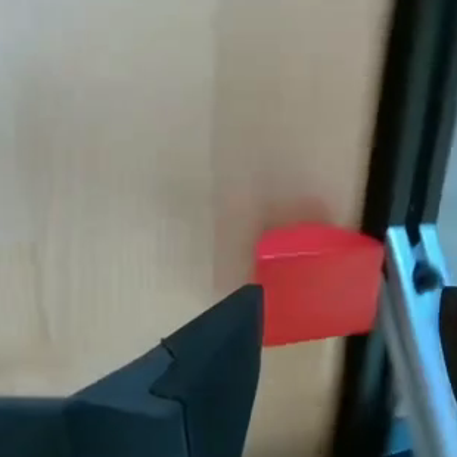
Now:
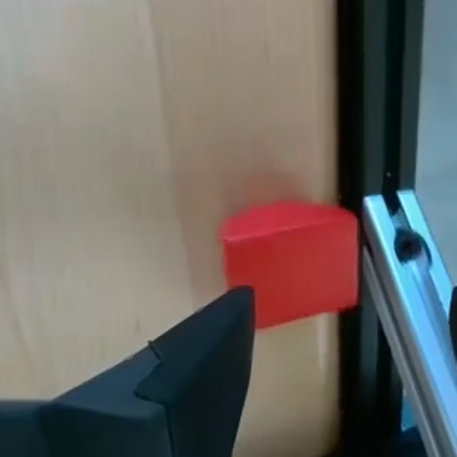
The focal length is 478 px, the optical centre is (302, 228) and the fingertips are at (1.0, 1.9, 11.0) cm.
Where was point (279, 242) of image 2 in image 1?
[305, 263]
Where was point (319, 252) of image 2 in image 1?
[341, 277]
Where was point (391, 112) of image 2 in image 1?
[424, 149]
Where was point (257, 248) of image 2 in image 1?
[284, 267]
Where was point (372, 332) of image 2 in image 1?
[376, 358]
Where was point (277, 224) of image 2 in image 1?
[306, 247]
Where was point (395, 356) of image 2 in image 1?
[398, 377]
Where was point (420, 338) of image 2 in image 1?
[425, 362]
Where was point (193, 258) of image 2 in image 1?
[219, 269]
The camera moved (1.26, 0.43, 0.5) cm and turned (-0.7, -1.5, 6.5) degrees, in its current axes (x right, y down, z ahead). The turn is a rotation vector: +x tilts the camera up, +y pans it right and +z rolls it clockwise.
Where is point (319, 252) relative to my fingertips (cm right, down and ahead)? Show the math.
In image 1: (341, 277)
Lens distortion: small
Without the rotation = (341, 277) rotated by (0.7, 1.5, -6.5) degrees = (359, 266)
Shift in x = 359 − 319 = 40 px
Pixels from centre = 359 − 302 = 57 px
Depth = (focal length × move right − pixels from centre × move ahead) / shift = (478 × 1.26 − 57 × 0.5) / 40 = (602.28 − 28.5) / 40 = 573.78 / 40 = 14.3 cm
Right of the camera = (x − centre x) × depth / focal length = (319 − 302) × 14.3 / 478 = 0.5 cm
Down from the camera = (y − centre y) × depth / focal length = (252 − 228) × 14.3 / 478 = 0.7 cm
From the fingertips = (right, down, depth) − fingertips = (0.5, 0.7, 14.3) − (1.0, 1.9, 11.0) = (-0.5, -1.2, 3.3) cm
Would closing now pinch that exact spot? no
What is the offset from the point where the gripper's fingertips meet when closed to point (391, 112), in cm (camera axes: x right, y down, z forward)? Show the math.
In image 1: (424, 149)
Lens distortion: small
Without the rotation = (424, 149) rotated by (0.7, 1.5, -6.5) degrees = (428, 128)
Shift in x = 428 − 391 = 37 px
Pixels from centre = 428 − 302 = 126 px
Depth = (focal length × move right − pixels from centre × move ahead) / shift = (478 × 1.26 − 126 × 0.5) / 37 = (602.28 − 63) / 37 = 539.28 / 37 = 14.6 cm
Right of the camera = (x − centre x) × depth / focal length = (391 − 302) × 14.6 / 478 = 2.7 cm
Down from the camera = (y − centre y) × depth / focal length = (112 − 228) × 14.6 / 478 = -3.5 cm
From the fingertips = (right, down, depth) − fingertips = (2.7, -3.5, 14.6) − (1.0, 1.9, 11.0) = (1.7, -5.4, 3.6) cm
Would closing now pinch that exact spot? no
